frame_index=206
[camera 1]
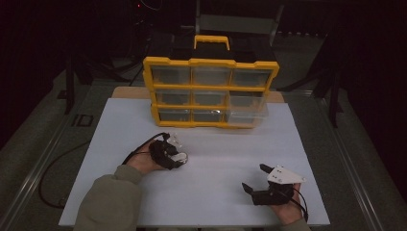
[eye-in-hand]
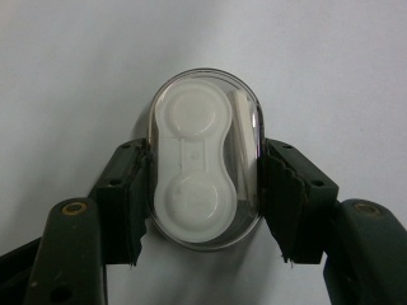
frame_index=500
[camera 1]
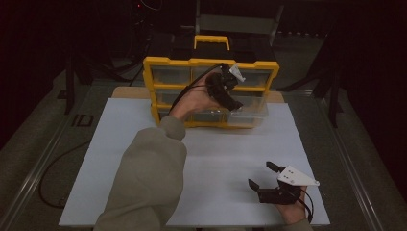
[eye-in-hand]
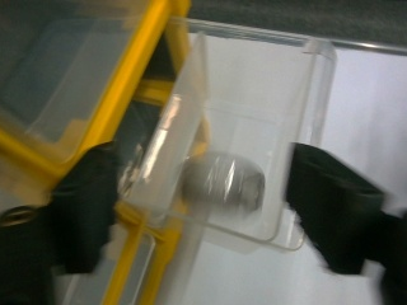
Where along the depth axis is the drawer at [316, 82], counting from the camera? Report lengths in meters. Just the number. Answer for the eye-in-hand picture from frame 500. 0.162
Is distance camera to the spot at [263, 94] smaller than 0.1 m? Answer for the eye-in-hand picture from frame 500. no
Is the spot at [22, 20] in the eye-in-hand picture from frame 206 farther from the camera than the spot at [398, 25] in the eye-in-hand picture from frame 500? no
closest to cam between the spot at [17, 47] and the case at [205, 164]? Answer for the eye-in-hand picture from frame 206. case at [205, 164]
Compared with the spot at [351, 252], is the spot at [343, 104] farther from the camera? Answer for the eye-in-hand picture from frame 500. yes
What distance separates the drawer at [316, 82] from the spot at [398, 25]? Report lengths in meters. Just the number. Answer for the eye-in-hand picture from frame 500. 1.297
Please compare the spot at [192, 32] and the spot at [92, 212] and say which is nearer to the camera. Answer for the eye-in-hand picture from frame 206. spot at [92, 212]
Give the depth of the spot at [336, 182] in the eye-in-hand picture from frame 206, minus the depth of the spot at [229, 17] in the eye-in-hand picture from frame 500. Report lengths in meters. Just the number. -1.131
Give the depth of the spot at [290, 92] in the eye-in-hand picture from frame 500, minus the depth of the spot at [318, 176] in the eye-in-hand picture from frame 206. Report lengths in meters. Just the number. 0.131
